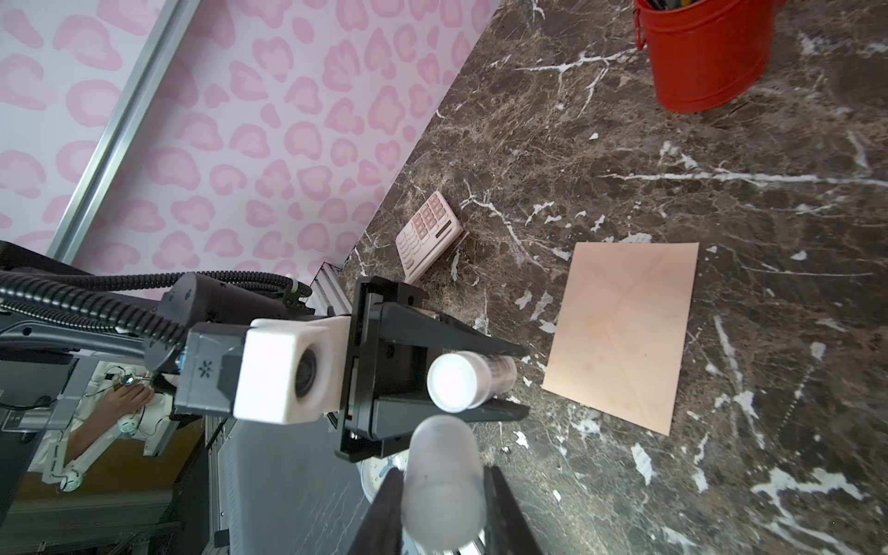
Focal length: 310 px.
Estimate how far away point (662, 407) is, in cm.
26.5
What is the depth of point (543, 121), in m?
0.455
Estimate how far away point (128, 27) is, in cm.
44.5
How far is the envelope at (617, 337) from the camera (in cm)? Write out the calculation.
Actual span: about 15.9 cm
Endpoints: (605, 412), (634, 243)
Span in pixels = sqrt((634 - 605)^2 + (412 - 243)^2) = 171 px
Distance = focal length * actual span / span in pixels = 310 * 15.9 / 171 = 28.8 cm
